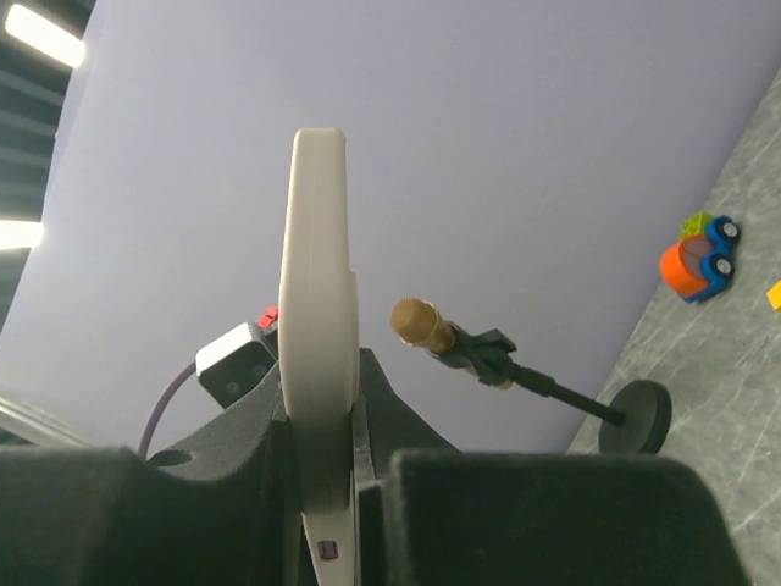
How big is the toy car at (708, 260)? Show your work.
True size ≈ 8.5 cm
Opposite edges: (670, 285), (738, 241)
Apparent size = √((738 − 670)² + (285 − 241)²) = 81 px
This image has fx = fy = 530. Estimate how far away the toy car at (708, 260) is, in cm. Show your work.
Distance = focal length × true size ÷ apparent size = 530 × 8.5 ÷ 81 = 55.6 cm
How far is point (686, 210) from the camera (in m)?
0.71
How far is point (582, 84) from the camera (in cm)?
70.6
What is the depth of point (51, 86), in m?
2.47
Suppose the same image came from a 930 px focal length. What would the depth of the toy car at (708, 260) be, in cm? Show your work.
Distance = focal length × true size ÷ apparent size = 930 × 8.5 ÷ 81 = 97.6 cm
